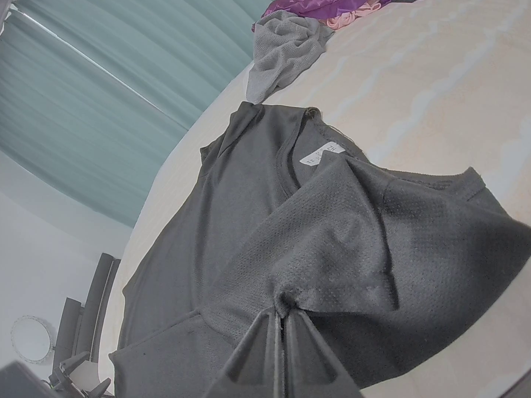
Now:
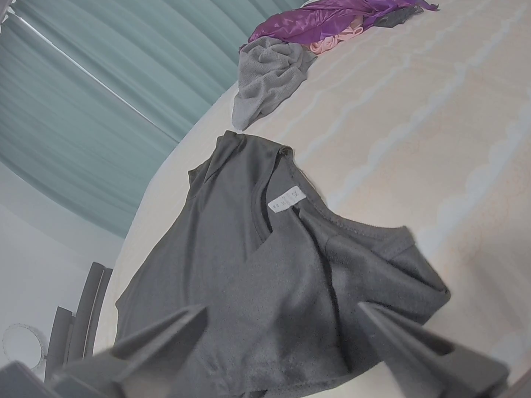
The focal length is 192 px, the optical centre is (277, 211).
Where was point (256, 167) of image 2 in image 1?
[278, 133]
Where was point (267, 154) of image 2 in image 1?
[290, 119]
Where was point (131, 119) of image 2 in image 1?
[139, 109]
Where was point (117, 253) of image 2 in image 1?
[125, 242]
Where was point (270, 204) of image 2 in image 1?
[303, 161]
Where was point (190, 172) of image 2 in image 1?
[202, 150]
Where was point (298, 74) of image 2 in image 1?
[317, 46]
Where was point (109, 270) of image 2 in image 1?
[118, 260]
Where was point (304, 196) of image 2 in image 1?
[342, 149]
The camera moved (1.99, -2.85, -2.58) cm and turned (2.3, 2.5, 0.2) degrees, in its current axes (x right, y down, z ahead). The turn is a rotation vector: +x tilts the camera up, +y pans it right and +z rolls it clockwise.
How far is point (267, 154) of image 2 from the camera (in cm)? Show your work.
Same point in image 1: (290, 119)
Lens distortion: too large to triangulate
Depth: about 25.5 cm
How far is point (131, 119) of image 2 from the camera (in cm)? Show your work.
Same point in image 1: (139, 109)
Lens distortion: too large to triangulate
Depth: about 129.1 cm
